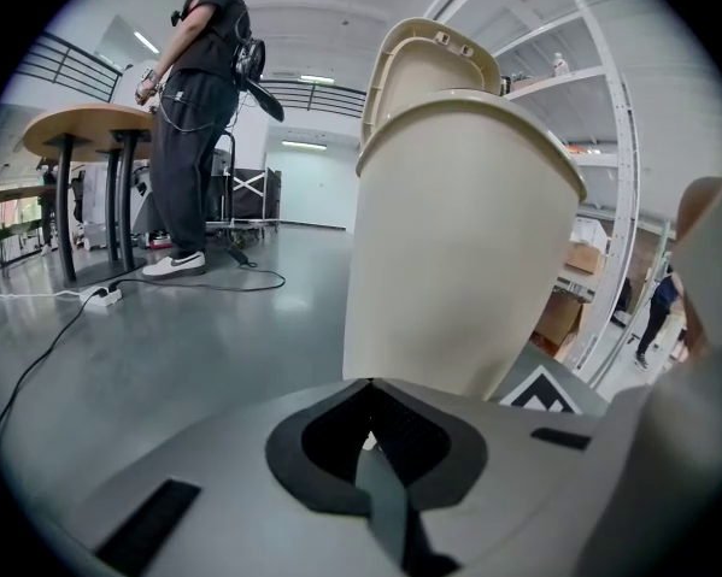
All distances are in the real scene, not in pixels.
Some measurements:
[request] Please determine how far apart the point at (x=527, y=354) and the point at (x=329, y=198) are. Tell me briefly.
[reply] About 513.7 cm.
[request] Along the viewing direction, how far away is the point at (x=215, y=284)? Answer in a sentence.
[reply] I'd estimate 62.8 cm.
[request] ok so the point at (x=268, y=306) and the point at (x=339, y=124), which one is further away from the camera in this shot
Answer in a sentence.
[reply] My answer is the point at (x=339, y=124).
